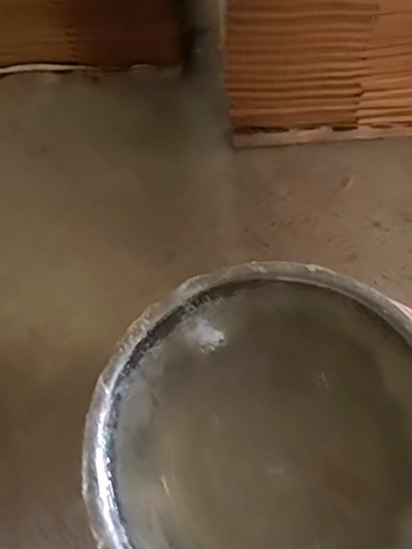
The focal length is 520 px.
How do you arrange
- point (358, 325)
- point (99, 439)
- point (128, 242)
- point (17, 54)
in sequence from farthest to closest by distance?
point (17, 54) > point (128, 242) > point (358, 325) > point (99, 439)

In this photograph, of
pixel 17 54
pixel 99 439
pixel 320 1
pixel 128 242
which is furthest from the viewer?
pixel 17 54

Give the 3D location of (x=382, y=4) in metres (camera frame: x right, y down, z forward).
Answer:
(0.460, -0.704, 1.314)

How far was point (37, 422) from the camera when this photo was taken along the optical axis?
4.572 ft

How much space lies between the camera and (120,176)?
201.7 centimetres

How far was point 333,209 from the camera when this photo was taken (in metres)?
1.64

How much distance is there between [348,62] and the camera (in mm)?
1469

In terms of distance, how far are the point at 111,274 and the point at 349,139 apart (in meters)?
0.89

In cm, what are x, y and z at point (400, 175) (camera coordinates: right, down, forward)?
(63.9, -32.6, 169.0)

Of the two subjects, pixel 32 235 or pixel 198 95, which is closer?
pixel 32 235

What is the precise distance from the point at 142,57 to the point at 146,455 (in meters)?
1.83

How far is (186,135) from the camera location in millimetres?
2034

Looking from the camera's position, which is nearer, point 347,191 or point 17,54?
point 347,191

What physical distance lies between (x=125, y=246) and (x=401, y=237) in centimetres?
85.5

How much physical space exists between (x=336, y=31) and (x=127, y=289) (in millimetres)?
930

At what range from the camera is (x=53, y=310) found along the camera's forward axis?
1.55 meters

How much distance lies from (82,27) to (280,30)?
0.80 metres

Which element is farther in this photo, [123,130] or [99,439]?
[123,130]

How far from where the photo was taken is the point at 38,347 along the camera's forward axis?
4.861 feet

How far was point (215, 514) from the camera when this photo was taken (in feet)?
1.12

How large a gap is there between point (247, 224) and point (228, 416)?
4.374ft

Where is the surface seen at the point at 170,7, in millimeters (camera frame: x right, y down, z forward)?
(-131, -979, 1874)

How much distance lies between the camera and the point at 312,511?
34.0 centimetres
